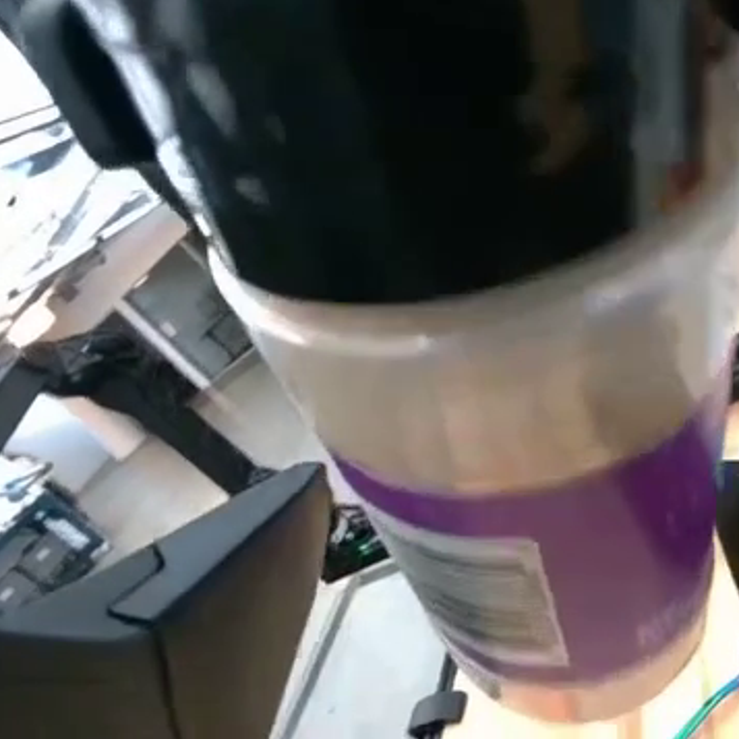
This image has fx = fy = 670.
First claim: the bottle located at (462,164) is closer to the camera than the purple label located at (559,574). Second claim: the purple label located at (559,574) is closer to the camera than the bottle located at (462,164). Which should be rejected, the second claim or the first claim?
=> the second claim
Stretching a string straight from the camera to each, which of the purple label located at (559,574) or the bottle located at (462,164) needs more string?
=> the purple label
